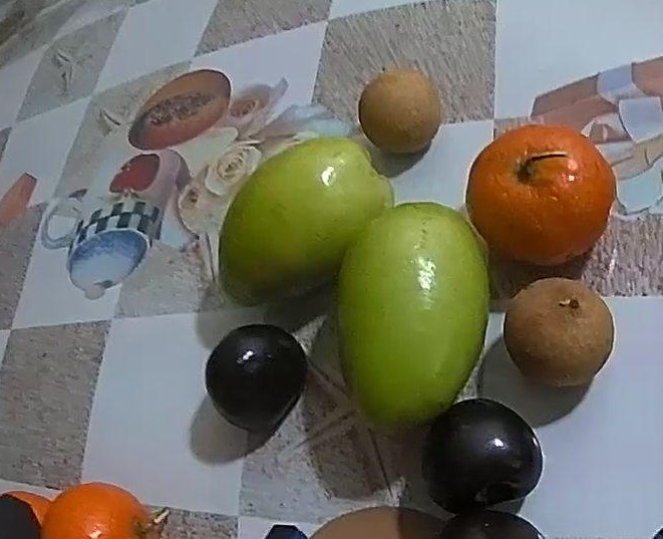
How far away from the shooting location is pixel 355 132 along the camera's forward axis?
8.11 inches

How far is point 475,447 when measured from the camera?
0.123m

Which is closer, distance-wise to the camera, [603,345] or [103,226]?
[603,345]

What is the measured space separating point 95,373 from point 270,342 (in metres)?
0.088

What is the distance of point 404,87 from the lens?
176 mm

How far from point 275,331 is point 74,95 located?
0.220 m

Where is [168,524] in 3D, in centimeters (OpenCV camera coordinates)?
(-5.2, 7.3, 17.0)

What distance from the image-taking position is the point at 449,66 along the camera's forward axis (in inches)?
7.94

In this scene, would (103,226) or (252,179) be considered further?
(103,226)

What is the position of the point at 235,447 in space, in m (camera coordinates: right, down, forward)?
(-0.029, 0.050, 0.171)

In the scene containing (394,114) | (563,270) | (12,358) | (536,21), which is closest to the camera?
(563,270)

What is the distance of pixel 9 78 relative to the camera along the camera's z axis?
0.354m

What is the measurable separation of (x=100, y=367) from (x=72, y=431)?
25 mm

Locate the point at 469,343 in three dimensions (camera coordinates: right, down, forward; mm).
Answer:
(30, 16, 131)

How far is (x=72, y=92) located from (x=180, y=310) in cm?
17.5

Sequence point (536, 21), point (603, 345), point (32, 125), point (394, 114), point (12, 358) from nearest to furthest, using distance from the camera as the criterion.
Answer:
1. point (603, 345)
2. point (394, 114)
3. point (536, 21)
4. point (12, 358)
5. point (32, 125)

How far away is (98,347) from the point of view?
21.2cm

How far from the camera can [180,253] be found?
8.47 inches

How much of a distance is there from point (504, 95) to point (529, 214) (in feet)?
0.220

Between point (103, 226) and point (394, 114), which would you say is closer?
point (394, 114)

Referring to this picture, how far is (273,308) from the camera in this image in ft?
0.609

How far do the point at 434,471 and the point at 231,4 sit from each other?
23.9cm

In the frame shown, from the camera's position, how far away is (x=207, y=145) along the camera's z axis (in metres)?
0.235
